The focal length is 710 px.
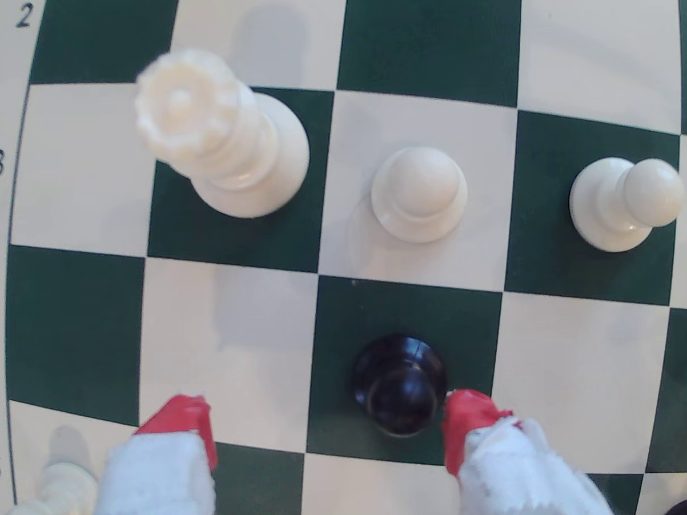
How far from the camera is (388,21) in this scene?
13.6cm

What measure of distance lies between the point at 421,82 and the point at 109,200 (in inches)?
2.71

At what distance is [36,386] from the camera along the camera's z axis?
0.144m

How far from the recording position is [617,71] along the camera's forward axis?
13.2cm

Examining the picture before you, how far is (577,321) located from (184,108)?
0.087 metres

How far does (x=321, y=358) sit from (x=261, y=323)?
1.4cm

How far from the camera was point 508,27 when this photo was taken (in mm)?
134

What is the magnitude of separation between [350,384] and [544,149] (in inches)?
2.37

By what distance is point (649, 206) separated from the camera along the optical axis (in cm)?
10.6

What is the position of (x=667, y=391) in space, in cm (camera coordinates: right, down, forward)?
(6.7, 2.8, 13.2)

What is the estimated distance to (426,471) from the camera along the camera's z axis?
0.137 metres

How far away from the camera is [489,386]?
0.445ft

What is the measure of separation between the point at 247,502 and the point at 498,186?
0.272 feet

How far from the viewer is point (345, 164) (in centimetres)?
13.7

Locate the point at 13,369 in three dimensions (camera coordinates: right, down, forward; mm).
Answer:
(-77, 25, 144)

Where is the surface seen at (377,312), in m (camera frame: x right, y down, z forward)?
(0.007, 0.011, 0.137)

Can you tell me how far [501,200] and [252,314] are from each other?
2.12 inches

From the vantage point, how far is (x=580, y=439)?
13.4cm
